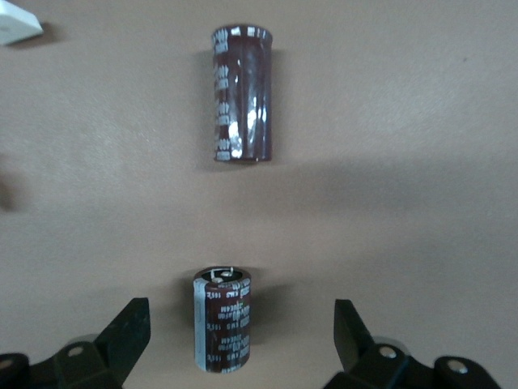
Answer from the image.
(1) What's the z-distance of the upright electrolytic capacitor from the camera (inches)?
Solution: 6.1 inches.
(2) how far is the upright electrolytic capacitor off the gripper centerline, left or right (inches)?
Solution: It comes to 0.3 inches left.
